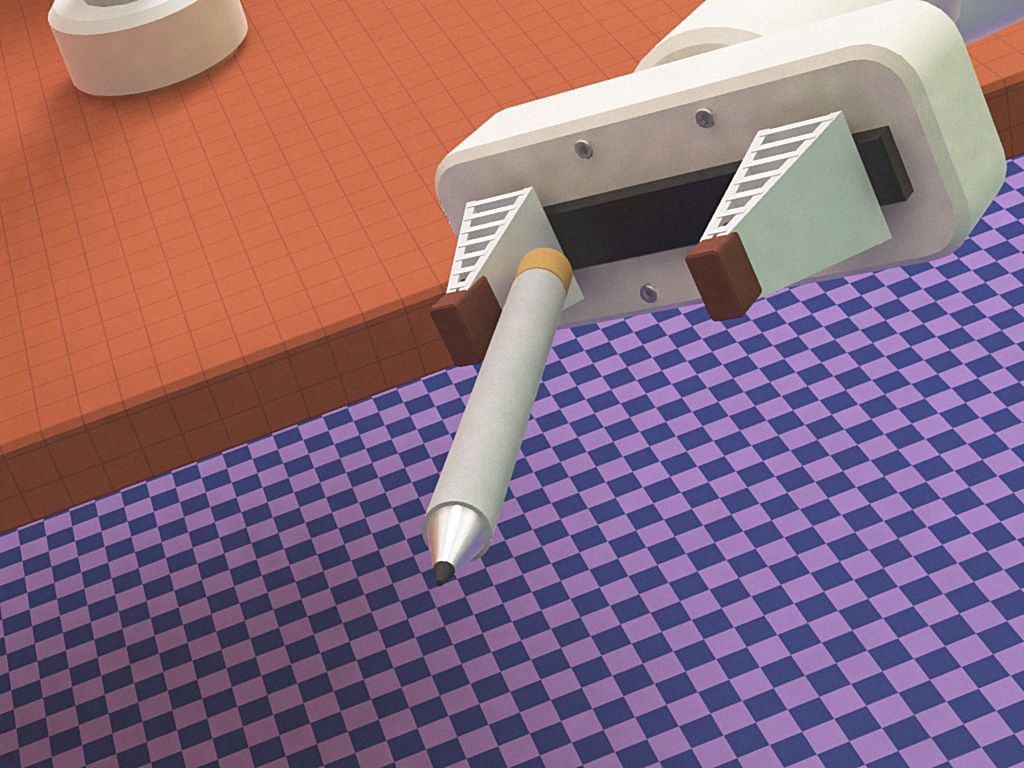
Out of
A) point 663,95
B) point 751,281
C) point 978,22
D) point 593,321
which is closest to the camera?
point 751,281

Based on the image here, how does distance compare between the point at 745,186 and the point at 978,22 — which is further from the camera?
the point at 978,22

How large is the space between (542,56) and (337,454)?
135.8 centimetres

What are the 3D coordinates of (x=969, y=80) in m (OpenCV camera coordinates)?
(0.100, -0.066, 0.427)

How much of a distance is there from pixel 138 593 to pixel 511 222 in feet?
5.076

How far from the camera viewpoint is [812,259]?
1.348 feet

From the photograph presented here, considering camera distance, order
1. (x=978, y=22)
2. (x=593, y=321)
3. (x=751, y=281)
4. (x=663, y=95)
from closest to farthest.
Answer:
(x=751, y=281) < (x=663, y=95) < (x=593, y=321) < (x=978, y=22)

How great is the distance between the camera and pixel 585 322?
489 mm

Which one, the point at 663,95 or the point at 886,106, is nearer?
the point at 886,106

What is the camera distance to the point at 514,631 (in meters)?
1.764

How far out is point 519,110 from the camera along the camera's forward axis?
1.613 feet

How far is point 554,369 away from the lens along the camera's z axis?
2.091 metres

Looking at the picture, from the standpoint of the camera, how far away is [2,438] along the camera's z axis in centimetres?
59.4

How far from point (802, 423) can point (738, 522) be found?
0.153 meters

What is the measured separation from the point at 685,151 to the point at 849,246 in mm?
49

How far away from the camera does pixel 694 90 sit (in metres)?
0.438

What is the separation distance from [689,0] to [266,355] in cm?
23.8

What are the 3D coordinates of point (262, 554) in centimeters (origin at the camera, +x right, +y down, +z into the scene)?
(-24.8, 16.9, 194.4)

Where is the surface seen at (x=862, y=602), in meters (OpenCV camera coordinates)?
(0.303, 0.189, 1.690)

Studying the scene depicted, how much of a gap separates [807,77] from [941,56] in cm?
2.9

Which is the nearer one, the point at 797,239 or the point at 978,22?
the point at 797,239

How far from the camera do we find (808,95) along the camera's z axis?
422mm

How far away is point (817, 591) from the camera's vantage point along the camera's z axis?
1715mm
